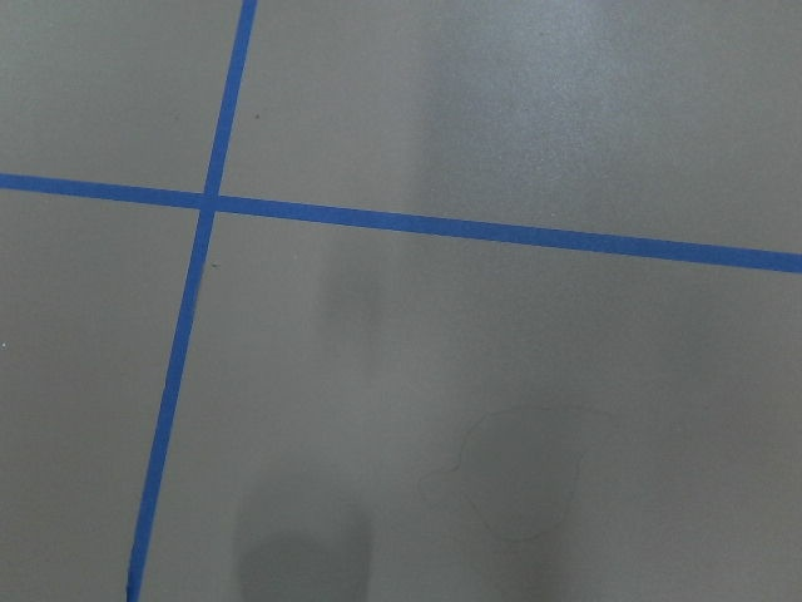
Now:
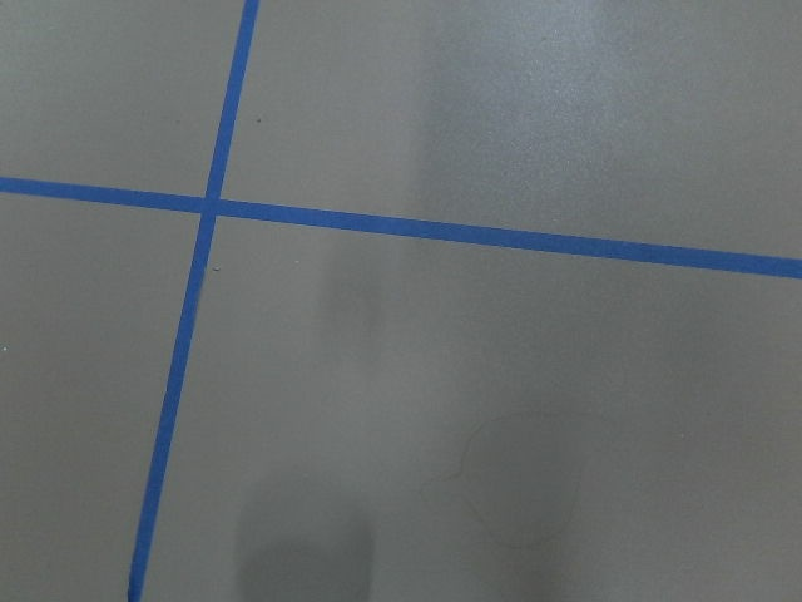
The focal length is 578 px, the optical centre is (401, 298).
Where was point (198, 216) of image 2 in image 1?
[197, 212]
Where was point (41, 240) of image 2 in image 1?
[41, 236]
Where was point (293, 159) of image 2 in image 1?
[292, 155]
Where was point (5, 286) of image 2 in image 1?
[4, 282]
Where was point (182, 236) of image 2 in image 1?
[181, 232]
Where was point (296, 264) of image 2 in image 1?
[294, 259]
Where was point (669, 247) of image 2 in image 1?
[667, 242]
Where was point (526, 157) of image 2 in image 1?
[524, 152]
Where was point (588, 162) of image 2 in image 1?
[586, 157]
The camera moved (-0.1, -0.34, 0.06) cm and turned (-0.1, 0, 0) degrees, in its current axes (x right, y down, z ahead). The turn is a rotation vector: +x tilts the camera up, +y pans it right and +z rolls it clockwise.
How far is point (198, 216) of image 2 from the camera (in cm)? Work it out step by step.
Match in image 1: (197, 212)
Lens distortion: small
Without the rotation = (197, 212) rotated by (0.1, 0, 0) degrees = (197, 211)
Parallax in y = 211 - 216 = -5 px, too small to triangulate
Depth by eye ~ 35.7 cm
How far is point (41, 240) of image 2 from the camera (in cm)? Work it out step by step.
Match in image 1: (41, 236)
Lens distortion: small
Without the rotation = (41, 236) rotated by (0.1, 0, 0) degrees = (41, 235)
Parallax in y = 235 - 240 = -5 px, too small to triangulate
Depth by eye ~ 37.1 cm
